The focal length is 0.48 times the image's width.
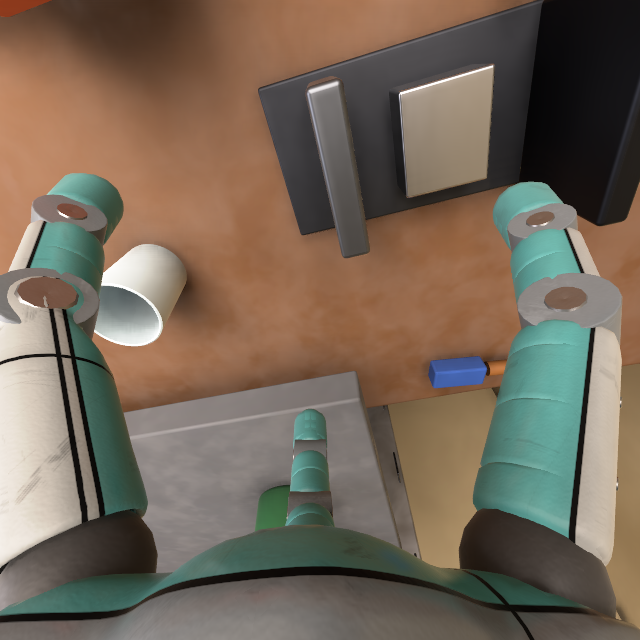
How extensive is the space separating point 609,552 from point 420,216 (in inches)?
9.56

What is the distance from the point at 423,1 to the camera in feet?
0.59

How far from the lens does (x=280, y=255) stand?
273mm

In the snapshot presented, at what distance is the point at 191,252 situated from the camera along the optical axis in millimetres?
270

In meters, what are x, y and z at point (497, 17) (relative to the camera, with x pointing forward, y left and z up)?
(0.180, -0.100, 0.170)

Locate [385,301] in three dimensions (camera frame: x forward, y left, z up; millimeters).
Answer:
(305, -62, 18)

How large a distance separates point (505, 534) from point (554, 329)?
39mm

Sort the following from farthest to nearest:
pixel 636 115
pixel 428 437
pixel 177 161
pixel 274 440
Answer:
1. pixel 428 437
2. pixel 274 440
3. pixel 177 161
4. pixel 636 115

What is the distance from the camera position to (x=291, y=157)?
222 millimetres

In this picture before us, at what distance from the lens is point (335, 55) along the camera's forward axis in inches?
7.59

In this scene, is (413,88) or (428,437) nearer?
(413,88)

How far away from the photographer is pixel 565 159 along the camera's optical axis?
18.1cm

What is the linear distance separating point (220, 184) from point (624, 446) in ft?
3.10

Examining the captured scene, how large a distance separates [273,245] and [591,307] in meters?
0.23

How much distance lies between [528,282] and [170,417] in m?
0.32

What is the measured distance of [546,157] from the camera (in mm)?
197

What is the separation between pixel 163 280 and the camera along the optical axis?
0.789 feet

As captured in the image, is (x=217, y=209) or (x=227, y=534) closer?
(x=217, y=209)

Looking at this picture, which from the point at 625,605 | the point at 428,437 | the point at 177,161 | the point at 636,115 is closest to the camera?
the point at 636,115

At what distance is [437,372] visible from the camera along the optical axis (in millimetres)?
338

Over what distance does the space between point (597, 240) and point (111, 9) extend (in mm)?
377

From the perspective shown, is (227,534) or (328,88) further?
(227,534)

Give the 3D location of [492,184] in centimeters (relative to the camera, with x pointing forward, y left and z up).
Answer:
(23.5, -12.7, 10.0)
